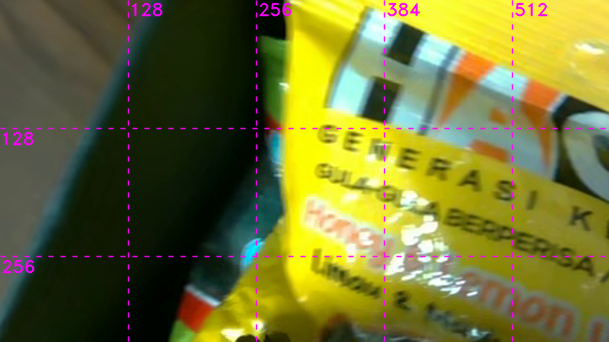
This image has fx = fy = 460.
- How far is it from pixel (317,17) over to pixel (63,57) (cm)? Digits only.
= 11.5
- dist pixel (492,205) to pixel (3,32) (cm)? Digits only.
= 17.8
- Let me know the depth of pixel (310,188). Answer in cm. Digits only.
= 8.6
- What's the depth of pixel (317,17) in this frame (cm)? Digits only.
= 8.7
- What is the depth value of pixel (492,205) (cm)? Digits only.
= 8.0
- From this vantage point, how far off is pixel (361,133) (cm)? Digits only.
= 8.4
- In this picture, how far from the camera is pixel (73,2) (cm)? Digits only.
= 15.9
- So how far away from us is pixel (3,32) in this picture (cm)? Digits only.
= 16.6
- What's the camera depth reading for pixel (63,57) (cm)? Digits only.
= 16.0
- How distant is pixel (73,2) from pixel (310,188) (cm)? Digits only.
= 12.7
